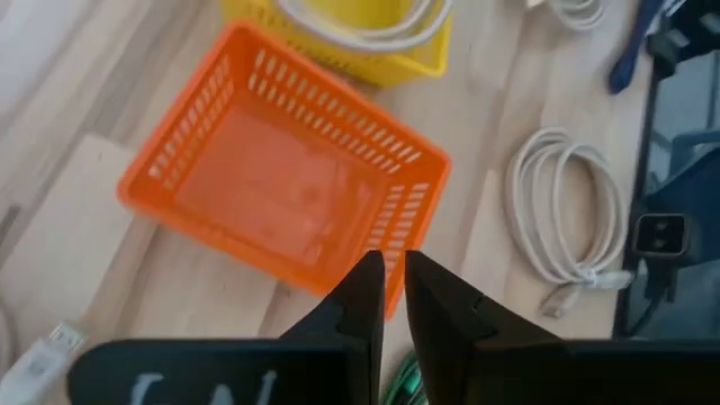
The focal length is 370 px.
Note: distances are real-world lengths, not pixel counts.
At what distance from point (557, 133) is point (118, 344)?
1.275 feet

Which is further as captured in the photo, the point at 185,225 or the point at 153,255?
the point at 153,255

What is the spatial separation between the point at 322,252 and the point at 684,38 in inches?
28.51

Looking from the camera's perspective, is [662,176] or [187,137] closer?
[187,137]

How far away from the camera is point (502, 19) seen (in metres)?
0.349

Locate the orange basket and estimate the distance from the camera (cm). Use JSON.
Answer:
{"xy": [281, 185], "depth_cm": 24.4}

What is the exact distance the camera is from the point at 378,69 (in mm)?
249

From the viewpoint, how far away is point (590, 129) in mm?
384

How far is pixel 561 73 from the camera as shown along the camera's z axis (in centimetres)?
37.5

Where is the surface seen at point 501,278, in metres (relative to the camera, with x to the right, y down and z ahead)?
(0.119, 0.062, 0.313)

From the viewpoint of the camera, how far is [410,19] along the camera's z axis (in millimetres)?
216

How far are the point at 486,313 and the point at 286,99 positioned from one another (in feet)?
0.655

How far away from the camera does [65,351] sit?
183mm

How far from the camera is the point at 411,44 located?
0.218 metres

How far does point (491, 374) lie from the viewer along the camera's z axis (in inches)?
2.08

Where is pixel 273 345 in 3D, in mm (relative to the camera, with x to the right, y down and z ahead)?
(-9, 14, 35)

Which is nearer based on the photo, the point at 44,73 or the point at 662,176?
the point at 44,73

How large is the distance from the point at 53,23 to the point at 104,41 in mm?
25
